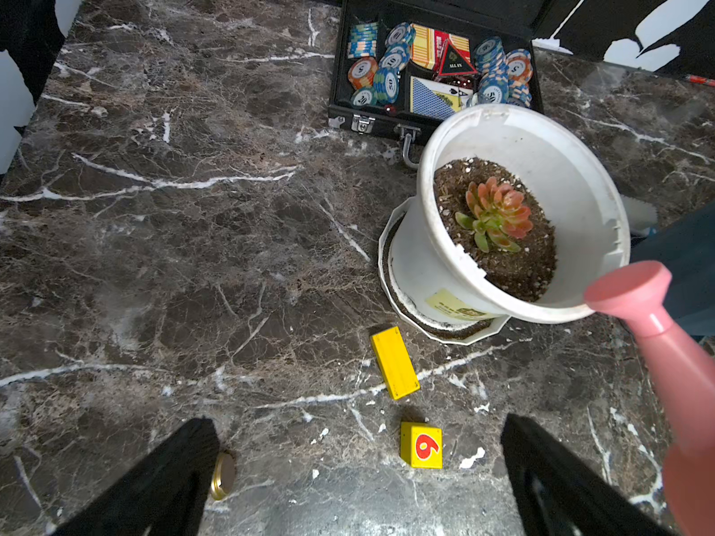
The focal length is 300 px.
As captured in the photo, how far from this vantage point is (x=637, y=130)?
0.482 meters

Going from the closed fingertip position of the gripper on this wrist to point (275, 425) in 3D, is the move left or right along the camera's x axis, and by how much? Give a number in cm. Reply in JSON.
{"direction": "left", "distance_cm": 7.4}

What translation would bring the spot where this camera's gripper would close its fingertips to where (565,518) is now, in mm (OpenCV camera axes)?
(51, 10, -21)

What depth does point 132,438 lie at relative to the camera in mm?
252

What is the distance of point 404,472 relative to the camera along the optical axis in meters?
0.279

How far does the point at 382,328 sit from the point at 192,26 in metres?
0.439

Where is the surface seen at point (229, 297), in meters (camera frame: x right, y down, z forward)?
(-0.126, 0.027, 0.298)

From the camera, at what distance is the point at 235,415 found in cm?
27.0

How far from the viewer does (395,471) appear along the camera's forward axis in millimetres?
278

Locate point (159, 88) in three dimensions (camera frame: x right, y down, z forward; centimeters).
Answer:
(-23.5, -20.1, 35.3)

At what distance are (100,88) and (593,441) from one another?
2.146 feet

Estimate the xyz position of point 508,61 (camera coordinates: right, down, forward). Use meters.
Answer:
(0.223, -0.285, 0.434)

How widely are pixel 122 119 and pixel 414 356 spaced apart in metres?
0.405

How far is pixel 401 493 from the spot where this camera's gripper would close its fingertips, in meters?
0.230

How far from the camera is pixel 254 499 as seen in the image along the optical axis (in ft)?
0.835

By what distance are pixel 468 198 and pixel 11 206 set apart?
427 millimetres

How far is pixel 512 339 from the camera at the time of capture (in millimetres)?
337

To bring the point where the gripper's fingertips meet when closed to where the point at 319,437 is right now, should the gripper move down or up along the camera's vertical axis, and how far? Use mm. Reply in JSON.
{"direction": "down", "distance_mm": 95}

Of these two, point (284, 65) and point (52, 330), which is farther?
point (284, 65)

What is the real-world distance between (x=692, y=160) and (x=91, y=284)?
842mm

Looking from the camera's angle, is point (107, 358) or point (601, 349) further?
point (601, 349)

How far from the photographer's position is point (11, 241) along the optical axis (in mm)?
279

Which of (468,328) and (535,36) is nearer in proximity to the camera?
(468,328)

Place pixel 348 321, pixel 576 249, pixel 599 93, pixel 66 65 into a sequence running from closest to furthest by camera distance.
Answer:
pixel 576 249, pixel 348 321, pixel 66 65, pixel 599 93

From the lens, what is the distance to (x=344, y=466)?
0.273 metres

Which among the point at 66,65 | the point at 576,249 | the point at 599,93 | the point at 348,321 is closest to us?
the point at 576,249

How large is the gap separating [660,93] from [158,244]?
817mm
